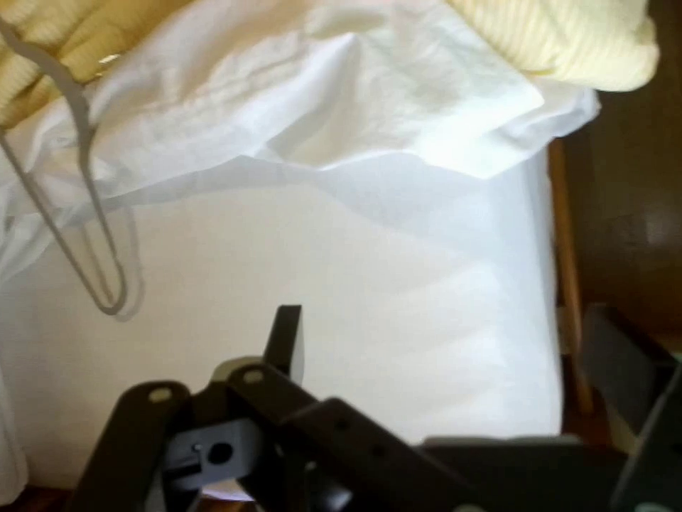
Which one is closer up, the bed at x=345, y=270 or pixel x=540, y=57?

That's pixel x=540, y=57.

